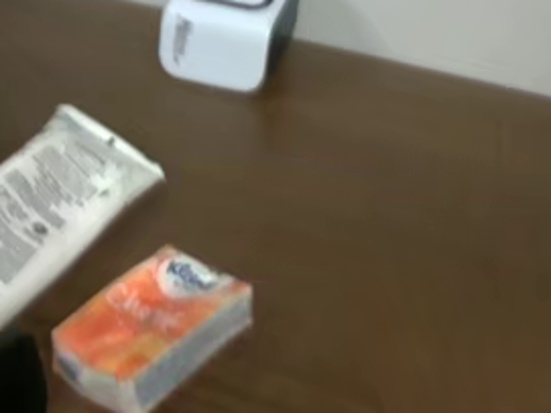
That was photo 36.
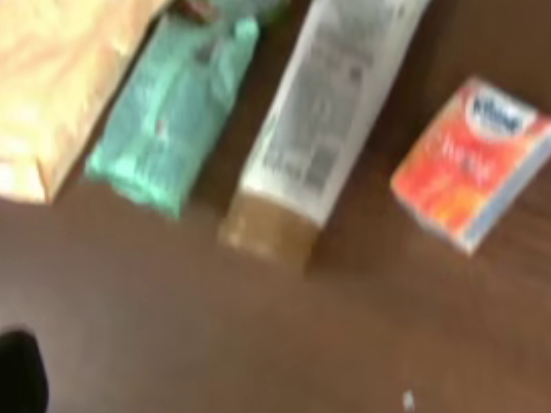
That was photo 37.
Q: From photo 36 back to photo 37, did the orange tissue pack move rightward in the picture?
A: yes
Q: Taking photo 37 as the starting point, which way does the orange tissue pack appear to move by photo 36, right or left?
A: left
